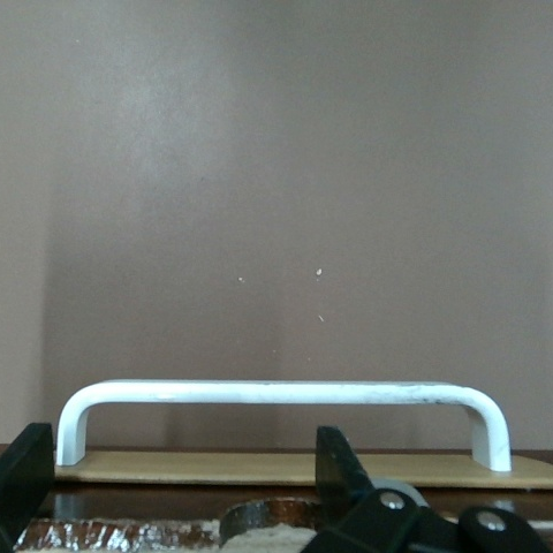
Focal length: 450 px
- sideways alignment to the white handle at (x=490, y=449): Right 11.4 cm
